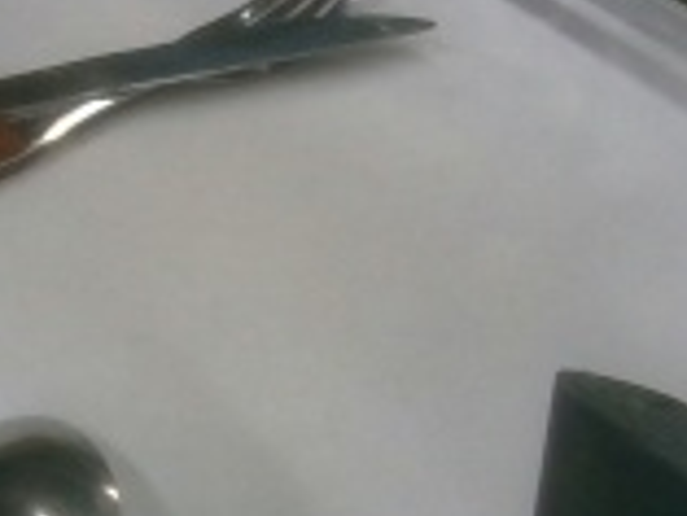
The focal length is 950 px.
The surface at (203, 159) appears at a camera distance of 221 mm.
The surface at (396, 483) appears at a camera distance of 175 mm.
The surface at (509, 107) appears at a camera distance of 233 mm.
The surface at (76, 268) appears at a camera distance of 201 mm.
The surface at (496, 299) appears at a camera distance of 201 mm.
The surface at (194, 72) appears at a camera distance of 226 mm.
Seen from the camera, the surface at (194, 448) lies at a depth of 177 mm.
The real-world distance between the surface at (203, 159) and the surface at (76, 268) is approximately 40 mm.
